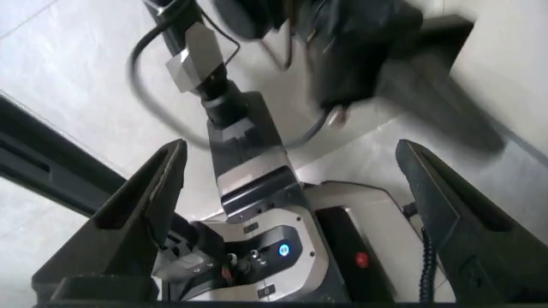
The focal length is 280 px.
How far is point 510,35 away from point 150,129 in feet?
2.792

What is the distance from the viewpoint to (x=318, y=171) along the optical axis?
103.9 centimetres

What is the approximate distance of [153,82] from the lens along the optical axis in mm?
698

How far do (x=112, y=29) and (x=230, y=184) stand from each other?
0.426 metres

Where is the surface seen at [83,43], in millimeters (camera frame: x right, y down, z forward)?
(-416, -242, 605)

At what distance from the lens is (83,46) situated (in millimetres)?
610

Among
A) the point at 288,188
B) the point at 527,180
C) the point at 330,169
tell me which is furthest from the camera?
the point at 330,169

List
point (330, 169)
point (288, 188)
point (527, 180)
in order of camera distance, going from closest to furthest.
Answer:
point (288, 188) < point (527, 180) < point (330, 169)

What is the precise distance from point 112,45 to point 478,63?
835 mm

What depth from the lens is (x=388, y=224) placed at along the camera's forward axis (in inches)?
25.69

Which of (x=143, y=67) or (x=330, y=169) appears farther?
(x=330, y=169)

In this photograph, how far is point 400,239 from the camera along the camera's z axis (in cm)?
62.7

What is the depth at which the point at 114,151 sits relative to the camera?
80.6 cm

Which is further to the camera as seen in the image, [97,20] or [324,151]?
[324,151]

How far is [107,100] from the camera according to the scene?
0.700m

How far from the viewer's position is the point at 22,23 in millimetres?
559

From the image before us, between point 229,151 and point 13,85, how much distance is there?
1.702 feet

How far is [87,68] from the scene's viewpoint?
64.1cm

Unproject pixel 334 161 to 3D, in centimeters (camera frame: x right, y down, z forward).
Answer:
(22.2, 2.7, 103.0)

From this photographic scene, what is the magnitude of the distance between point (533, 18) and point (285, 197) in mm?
520

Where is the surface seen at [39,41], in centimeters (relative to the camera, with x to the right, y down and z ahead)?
(-49.4, -23.8, 58.5)

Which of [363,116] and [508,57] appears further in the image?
[363,116]

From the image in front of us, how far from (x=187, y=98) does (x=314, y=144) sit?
459 millimetres
